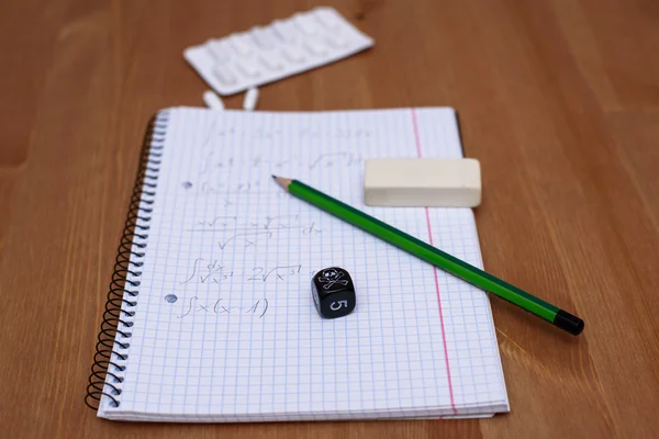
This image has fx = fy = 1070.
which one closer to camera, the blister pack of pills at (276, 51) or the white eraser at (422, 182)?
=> The white eraser
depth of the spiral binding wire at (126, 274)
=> ~45.0 centimetres
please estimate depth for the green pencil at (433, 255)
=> ~44.4 centimetres
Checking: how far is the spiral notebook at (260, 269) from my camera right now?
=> ~44.8 centimetres
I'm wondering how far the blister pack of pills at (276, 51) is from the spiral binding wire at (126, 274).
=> ~17.4 centimetres
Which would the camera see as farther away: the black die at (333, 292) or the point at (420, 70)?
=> The point at (420, 70)
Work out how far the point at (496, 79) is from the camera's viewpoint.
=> ~55.1 centimetres
